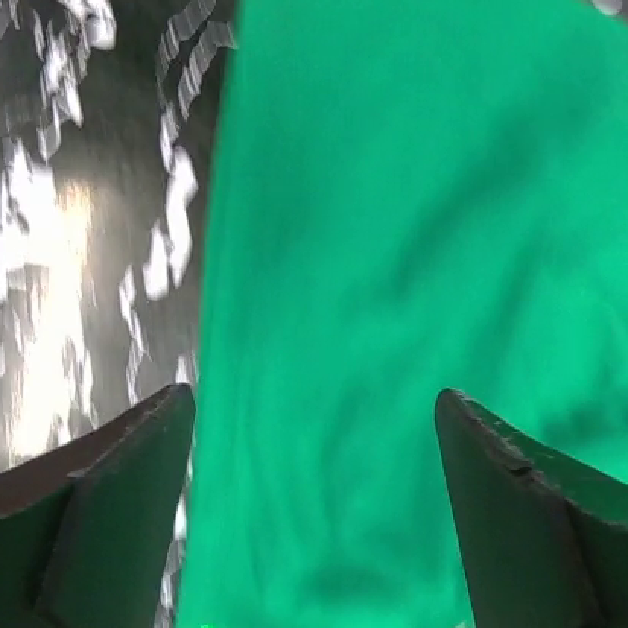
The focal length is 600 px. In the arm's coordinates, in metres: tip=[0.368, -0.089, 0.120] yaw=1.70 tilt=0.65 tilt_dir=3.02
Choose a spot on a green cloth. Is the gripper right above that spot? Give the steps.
Green cloth: at (441, 251)
Going straight down, the gripper lands at: (270, 317)
Offset right in the image ≈ 0.073 m
Offset up in the image ≈ 0.027 m
Image right, in the arm's axes = (cos(yaw), sin(yaw)) = (cos(1.70), sin(1.70)) = (-0.129, 0.992)
Image up, in the arm's axes = (-sin(yaw), cos(yaw)) = (-0.992, -0.129)
Move = offset right * image right + offset up * image up = 0.073 * (-0.129, 0.992) + 0.027 * (-0.992, -0.129) = (-0.036, 0.069) m
New position = tip + move = (0.368, -0.089) + (-0.036, 0.069) = (0.332, -0.020) m
Distance to move = sqrt((-0.036)^2 + 0.069^2) = 0.078 m
Lined up (within 0.02 m)? 0.078 >= 0.02, so no
